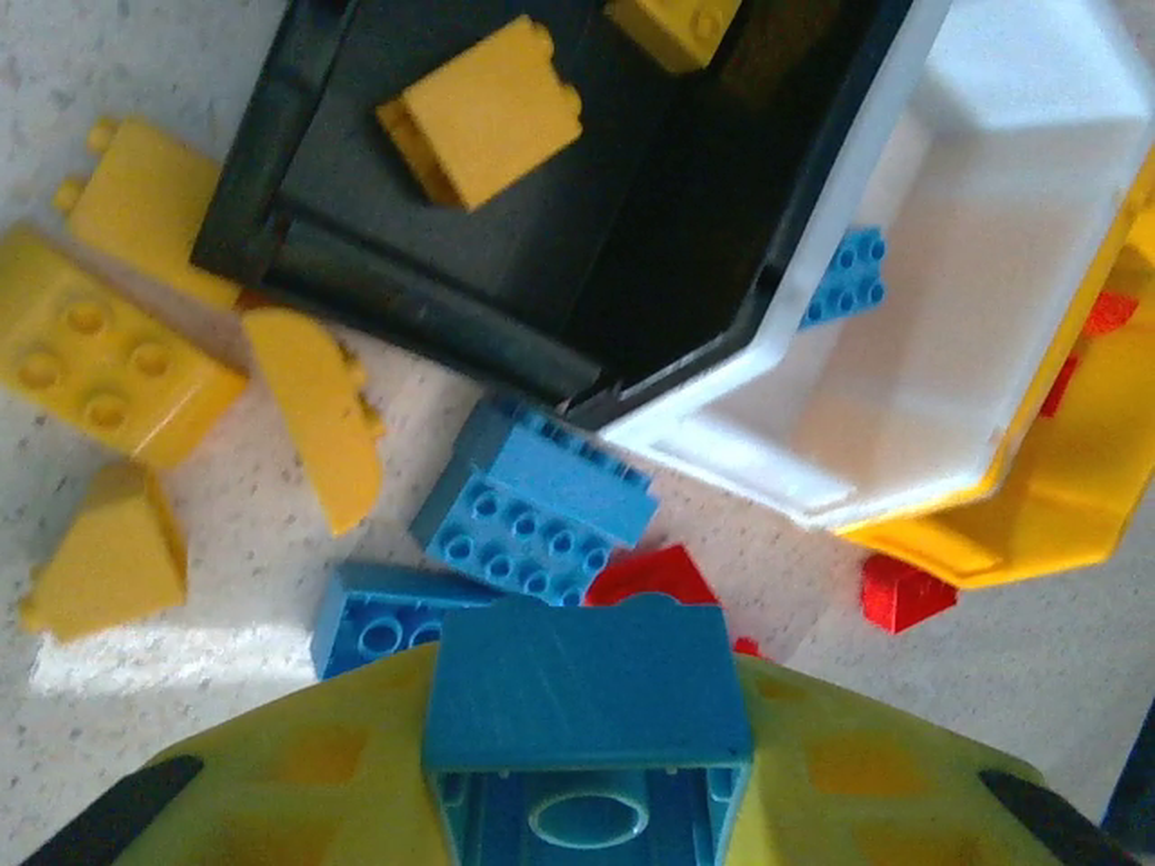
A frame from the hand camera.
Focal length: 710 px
**How long is the blue brick at pixel 495,536 please?**
Approximately 6.4 cm

**check: width of the eight-stud blue lego at pixel 527,513 < 3 cm?**
No

**Judging by the image, how wide do you think the blue brick at pixel 495,536 is?**
Approximately 3.0 cm

**The blue brick at pixel 495,536 is how far from the eight-stud blue lego at pixel 527,513?**
Approximately 1.3 cm

